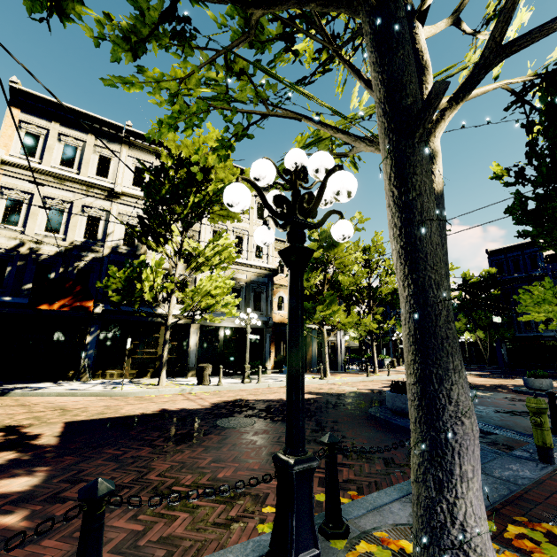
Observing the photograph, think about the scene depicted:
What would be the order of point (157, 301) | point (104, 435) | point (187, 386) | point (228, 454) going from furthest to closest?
point (157, 301) → point (187, 386) → point (104, 435) → point (228, 454)

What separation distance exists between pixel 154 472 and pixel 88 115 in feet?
61.0

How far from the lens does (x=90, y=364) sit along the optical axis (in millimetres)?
14052

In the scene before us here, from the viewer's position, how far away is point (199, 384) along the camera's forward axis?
12.6 meters

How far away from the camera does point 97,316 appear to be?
1436cm

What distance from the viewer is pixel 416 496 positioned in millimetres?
2060

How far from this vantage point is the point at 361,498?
328cm

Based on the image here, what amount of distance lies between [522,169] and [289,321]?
40.0ft

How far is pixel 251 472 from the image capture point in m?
4.30

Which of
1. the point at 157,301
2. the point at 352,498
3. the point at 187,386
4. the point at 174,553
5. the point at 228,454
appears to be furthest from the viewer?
the point at 157,301

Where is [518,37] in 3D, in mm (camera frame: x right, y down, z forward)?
(2189, -2195, 2578)

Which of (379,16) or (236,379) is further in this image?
(236,379)

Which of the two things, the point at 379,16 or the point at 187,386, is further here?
the point at 187,386

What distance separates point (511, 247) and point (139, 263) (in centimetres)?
4063

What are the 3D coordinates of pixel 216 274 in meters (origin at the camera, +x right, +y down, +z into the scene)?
(-2.94, -0.20, 13.44)

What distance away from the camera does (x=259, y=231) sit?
10.6 ft

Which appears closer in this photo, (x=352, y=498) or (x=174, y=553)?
(x=174, y=553)

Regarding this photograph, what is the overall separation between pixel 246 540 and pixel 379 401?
881 cm

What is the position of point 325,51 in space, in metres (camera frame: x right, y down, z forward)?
(1.27, -6.11, 7.65)

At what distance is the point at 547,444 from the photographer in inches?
175

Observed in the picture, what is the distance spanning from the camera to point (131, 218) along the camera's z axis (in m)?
16.4

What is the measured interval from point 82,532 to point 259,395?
33.2 feet

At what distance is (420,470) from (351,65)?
3665 millimetres
